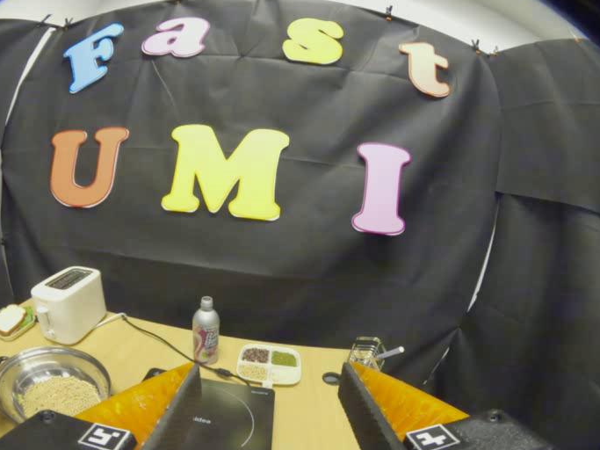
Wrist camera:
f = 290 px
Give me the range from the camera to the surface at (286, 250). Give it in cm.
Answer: Roughly 84.3 cm.
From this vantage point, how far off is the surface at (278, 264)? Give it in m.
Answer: I'd say 0.842 m.
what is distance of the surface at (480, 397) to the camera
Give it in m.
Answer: Depth: 0.625 m.
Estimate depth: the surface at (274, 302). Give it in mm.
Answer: Roughly 846 mm from the viewpoint.
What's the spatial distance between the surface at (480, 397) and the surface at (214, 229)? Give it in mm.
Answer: The distance is about 1089 mm.
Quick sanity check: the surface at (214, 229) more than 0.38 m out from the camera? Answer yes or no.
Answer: Yes.
